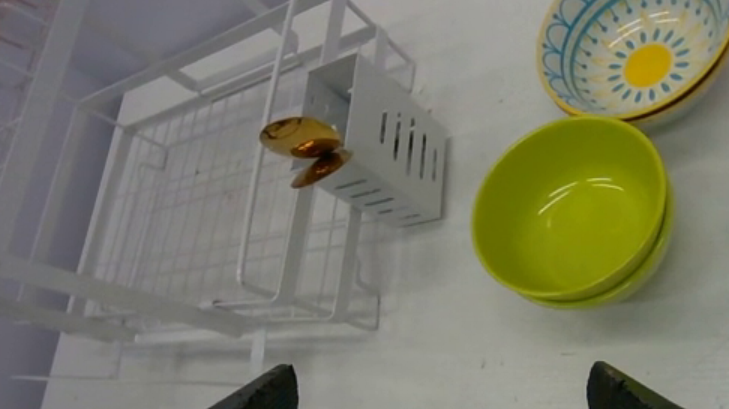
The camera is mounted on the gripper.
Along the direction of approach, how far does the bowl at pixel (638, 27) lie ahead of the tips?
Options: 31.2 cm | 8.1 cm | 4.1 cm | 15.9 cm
31.2 cm
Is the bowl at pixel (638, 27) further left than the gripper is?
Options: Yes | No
No
